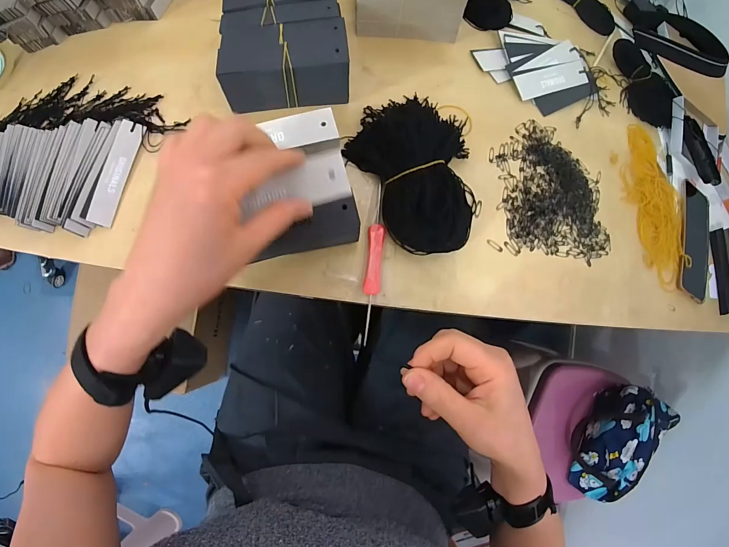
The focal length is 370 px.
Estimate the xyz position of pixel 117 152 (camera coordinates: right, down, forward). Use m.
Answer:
(-0.266, -0.134, 0.321)

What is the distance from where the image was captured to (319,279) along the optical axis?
0.333 metres

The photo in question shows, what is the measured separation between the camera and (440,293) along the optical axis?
34.0cm

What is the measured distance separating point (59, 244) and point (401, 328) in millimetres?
487

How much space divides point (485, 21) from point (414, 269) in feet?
1.199

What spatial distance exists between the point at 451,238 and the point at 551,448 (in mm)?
549

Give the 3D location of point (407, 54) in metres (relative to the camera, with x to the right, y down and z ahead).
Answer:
(0.060, -0.259, 0.382)

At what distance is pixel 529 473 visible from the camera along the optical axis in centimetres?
24.9

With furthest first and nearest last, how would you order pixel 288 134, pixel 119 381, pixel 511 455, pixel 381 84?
pixel 381 84 → pixel 288 134 → pixel 511 455 → pixel 119 381

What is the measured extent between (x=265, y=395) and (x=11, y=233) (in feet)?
1.365

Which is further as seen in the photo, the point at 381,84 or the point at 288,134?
the point at 381,84

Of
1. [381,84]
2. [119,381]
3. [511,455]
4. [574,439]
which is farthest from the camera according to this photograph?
[574,439]

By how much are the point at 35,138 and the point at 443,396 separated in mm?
539

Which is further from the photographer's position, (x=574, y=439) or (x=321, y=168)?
(x=574, y=439)

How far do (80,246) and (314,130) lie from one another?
296 mm

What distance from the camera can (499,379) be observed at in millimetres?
240

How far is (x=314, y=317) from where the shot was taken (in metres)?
0.521

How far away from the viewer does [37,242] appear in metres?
0.314

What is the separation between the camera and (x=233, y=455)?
0.396m

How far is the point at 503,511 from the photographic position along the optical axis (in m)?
0.278

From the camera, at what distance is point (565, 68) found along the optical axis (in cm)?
37.5

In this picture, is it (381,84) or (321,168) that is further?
(381,84)

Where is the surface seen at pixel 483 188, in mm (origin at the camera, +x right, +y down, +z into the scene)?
(125, -86, 360)
